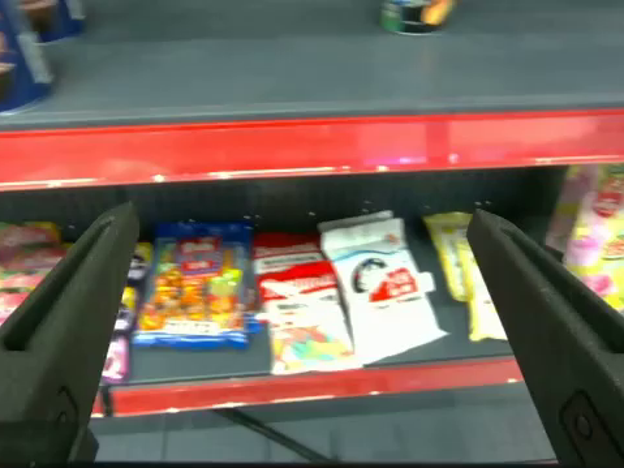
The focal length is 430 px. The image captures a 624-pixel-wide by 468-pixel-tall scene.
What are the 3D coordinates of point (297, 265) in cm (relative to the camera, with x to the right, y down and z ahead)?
(-2.4, 5.1, 68.9)

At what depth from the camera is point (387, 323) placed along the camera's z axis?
2.118 ft

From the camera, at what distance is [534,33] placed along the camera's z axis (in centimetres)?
43.0

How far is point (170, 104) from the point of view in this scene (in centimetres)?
30.2

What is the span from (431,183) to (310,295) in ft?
1.029

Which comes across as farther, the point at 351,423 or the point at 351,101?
the point at 351,423

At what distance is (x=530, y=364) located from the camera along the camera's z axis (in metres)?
0.104

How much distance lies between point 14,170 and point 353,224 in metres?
0.544

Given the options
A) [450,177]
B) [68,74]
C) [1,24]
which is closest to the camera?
[1,24]

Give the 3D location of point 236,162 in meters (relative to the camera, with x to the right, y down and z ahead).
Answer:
(-0.055, -0.051, 0.306)

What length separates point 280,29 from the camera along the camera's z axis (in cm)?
41.9

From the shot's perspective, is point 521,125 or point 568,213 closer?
point 521,125

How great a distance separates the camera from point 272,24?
0.426 m

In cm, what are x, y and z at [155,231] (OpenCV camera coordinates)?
(-26.9, -0.4, 71.5)

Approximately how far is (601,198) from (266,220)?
509mm

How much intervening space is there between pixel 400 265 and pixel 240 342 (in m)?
0.279

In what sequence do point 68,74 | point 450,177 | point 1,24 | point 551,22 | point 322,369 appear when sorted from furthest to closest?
1. point 450,177
2. point 322,369
3. point 551,22
4. point 68,74
5. point 1,24

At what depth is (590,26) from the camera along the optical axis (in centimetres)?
45.1

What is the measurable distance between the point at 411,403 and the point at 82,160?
92.0 cm

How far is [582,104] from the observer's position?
0.335 metres

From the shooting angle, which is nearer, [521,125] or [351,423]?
[521,125]

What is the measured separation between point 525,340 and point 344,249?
1.939ft

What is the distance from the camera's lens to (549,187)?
80.4 centimetres
